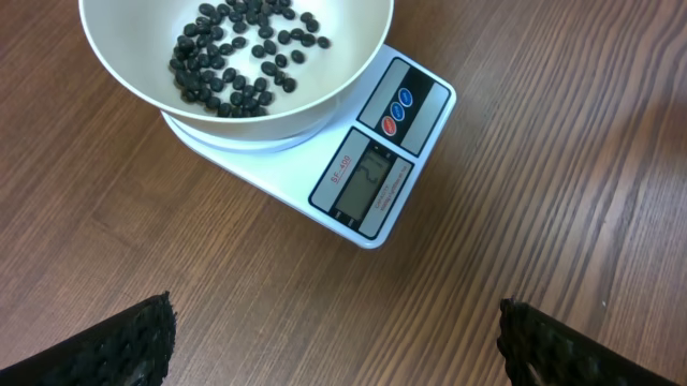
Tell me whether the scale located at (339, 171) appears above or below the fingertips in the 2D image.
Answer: above
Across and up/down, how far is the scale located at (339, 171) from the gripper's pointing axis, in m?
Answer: left by 0.003 m; down by 0.024 m
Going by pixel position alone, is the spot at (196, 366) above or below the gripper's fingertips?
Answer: below
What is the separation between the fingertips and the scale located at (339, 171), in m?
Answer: ~0.166 m
